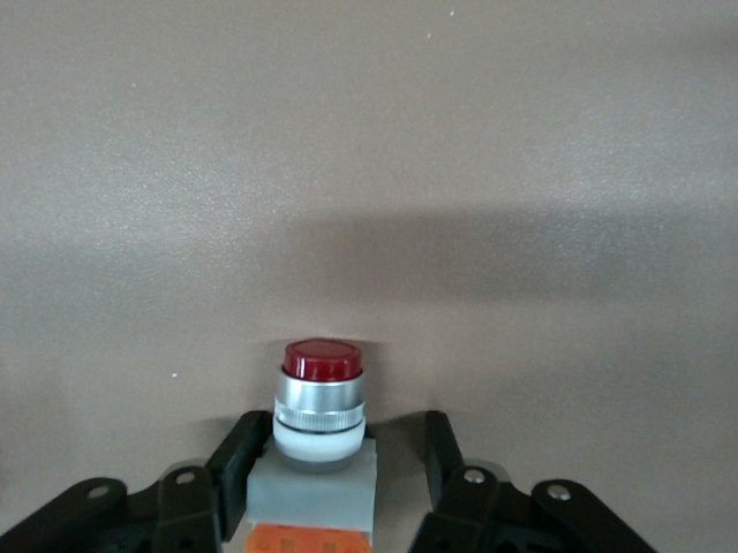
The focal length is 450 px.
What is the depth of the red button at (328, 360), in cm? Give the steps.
True size ≈ 2.2 cm
Endpoints: (285, 360), (360, 360)
Apparent size = 360 − 285 = 75 px
Distance from the camera = focal length × true size ÷ apparent size = 450 × 2.2 ÷ 75 = 13.2 cm
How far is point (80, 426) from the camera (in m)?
0.151
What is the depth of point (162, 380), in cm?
15.0
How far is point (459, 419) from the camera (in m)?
0.154
